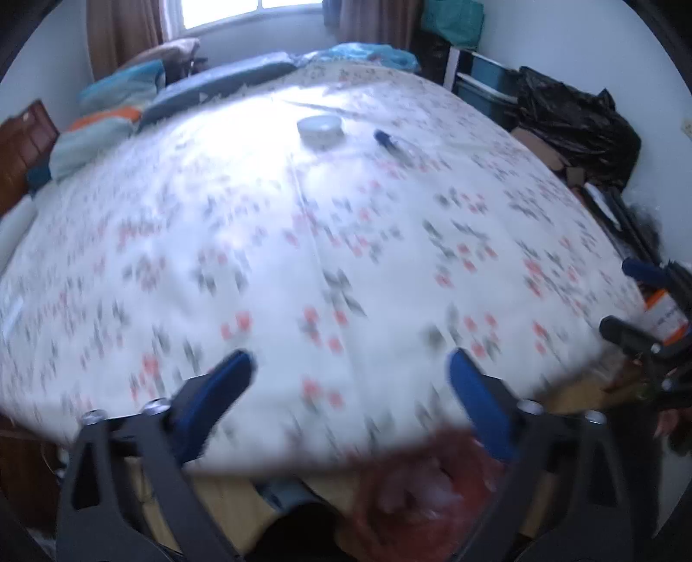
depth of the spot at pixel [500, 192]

The camera is 33.5 cm from the spot at pixel [500, 192].

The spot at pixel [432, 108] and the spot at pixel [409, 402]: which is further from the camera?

The spot at pixel [432, 108] is more distant.

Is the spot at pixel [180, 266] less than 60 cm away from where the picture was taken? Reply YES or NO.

YES

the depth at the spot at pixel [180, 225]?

30.8 cm or so.

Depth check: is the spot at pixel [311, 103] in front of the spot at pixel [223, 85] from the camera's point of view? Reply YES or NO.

YES

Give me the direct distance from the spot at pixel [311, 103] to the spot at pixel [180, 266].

approx 52.2 cm

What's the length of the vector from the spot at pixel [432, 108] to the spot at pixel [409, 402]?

I get 66.8 cm.

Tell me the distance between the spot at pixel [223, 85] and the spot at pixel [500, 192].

The distance is about 90.6 cm.

